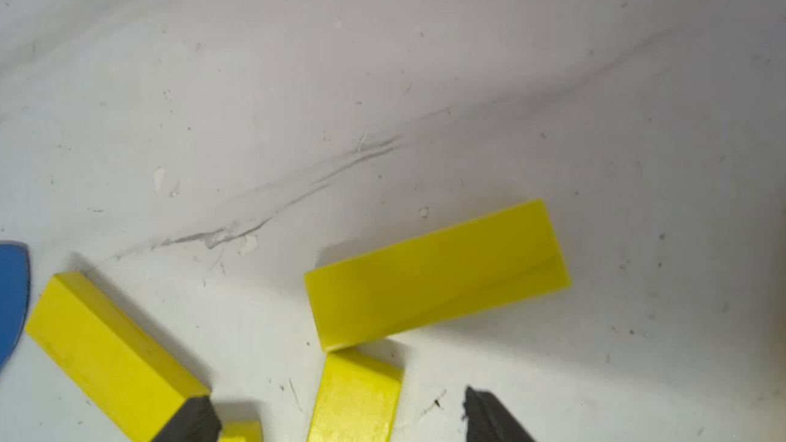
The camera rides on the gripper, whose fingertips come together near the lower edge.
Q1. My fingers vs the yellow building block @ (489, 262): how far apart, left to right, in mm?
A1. Right by 53 mm

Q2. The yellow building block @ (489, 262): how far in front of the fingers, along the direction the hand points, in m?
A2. 0.056 m

